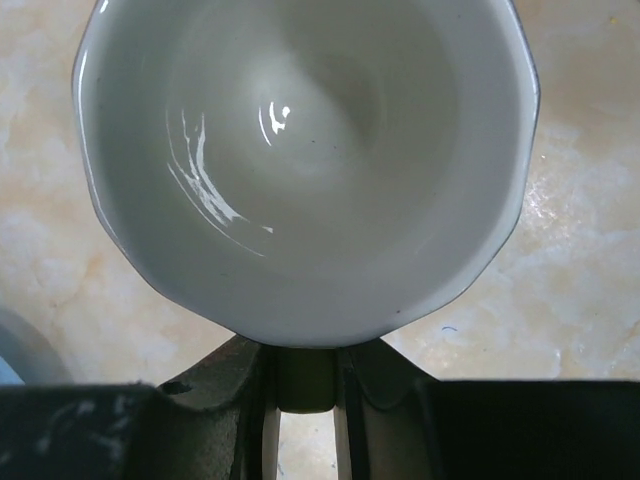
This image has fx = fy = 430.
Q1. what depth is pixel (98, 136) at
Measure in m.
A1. roughly 0.078 m

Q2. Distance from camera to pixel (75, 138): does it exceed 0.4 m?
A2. no

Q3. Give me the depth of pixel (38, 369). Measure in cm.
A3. roughly 22.3 cm

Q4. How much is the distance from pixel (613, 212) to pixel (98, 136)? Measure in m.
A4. roughly 0.195 m

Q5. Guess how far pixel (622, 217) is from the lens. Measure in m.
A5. roughly 0.182 m

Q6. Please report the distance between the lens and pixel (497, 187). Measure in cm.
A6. roughly 7.7 cm

